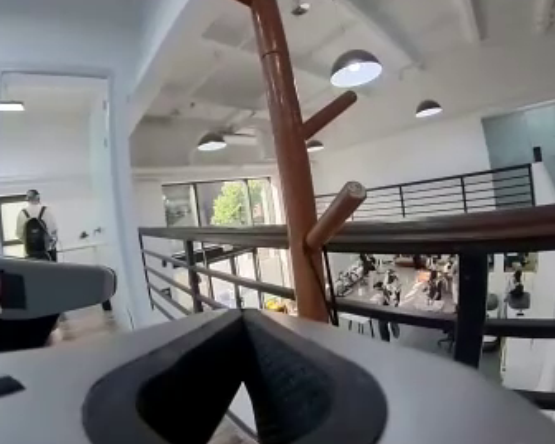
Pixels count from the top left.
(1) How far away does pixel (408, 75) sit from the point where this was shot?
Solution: ~4.580 m.
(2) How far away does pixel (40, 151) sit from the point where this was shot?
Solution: ~2.771 m.
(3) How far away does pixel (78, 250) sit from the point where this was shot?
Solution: ~3.174 m.
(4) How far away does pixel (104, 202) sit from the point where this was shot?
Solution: ~1.995 m.
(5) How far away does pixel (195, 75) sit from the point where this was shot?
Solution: ~3.595 m.
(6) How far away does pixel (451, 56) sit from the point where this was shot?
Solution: ~3.894 m.
